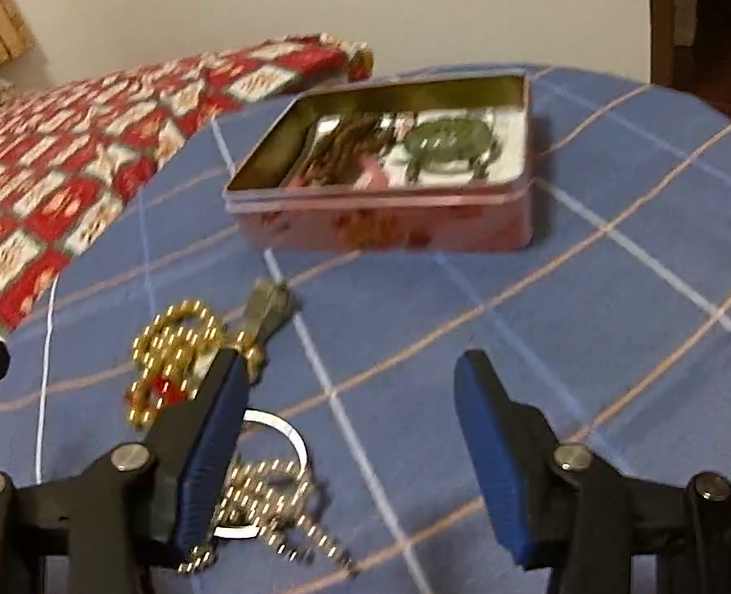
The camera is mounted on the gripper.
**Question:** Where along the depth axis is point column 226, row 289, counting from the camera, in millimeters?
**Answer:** 326 millimeters

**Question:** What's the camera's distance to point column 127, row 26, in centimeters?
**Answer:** 189.6 centimeters

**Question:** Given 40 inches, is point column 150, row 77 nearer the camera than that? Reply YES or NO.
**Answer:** YES

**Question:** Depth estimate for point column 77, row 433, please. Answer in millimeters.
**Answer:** 260 millimeters

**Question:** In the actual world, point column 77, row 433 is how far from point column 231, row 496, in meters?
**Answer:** 0.125 meters

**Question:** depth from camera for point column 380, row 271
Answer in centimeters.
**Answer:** 30.2 centimeters

